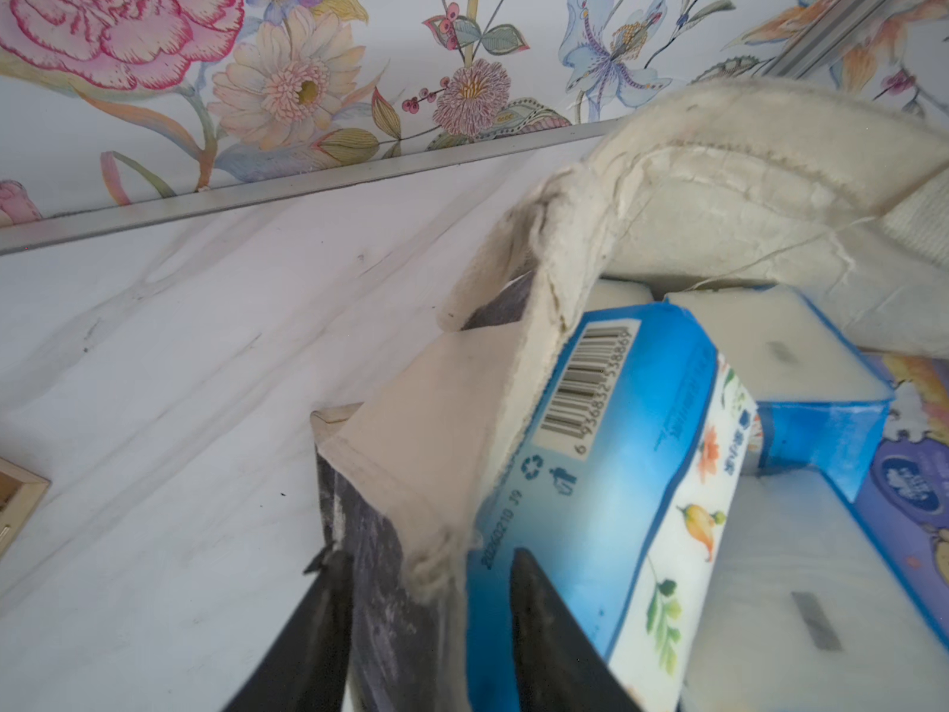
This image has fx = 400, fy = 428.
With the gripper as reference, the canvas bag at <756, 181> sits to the right.
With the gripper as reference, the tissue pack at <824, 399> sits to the right.
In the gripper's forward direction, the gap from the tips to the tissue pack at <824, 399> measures 6 cm.
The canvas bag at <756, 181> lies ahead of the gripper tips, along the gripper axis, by 10 cm.
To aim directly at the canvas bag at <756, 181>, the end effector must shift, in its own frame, up.
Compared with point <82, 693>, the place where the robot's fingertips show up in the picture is higher.
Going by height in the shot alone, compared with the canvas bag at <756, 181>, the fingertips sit lower.
